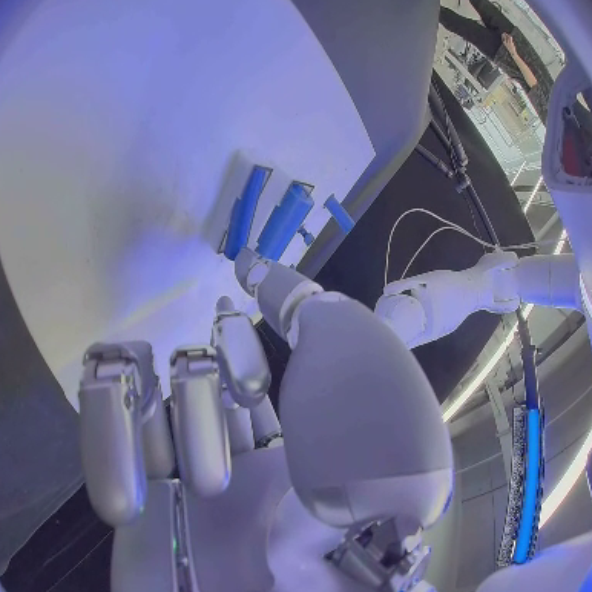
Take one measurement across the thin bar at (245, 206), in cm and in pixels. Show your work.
Real size ≈ 5.2 cm
Edge pixels: (227, 258), (260, 166)
Apparent size = √((260 − 227)² + (258 − 166)²) = 98 px
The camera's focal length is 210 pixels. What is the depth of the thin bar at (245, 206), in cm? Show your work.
Depth = focal length × real size ÷ apparent size = 210 × 5.2 ÷ 98 = 11.1 cm
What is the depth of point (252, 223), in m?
0.123
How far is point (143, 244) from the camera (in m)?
0.088
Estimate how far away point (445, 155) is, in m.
0.488
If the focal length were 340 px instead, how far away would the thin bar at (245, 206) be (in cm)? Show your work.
Depth = focal length × real size ÷ apparent size = 340 × 5.2 ÷ 98 = 18.0 cm
